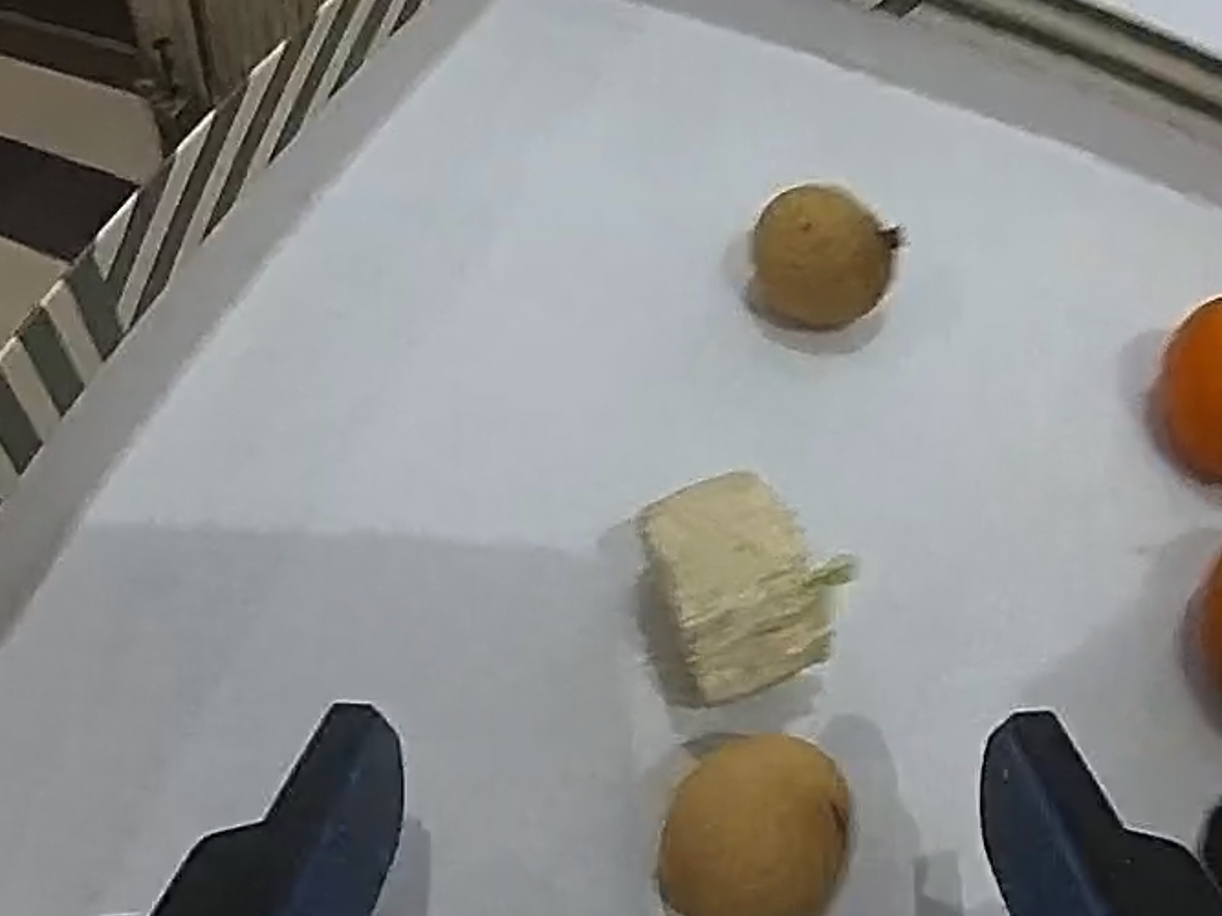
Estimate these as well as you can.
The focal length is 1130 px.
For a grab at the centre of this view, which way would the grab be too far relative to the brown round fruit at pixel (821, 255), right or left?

Left.

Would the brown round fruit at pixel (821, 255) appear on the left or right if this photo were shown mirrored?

Left.

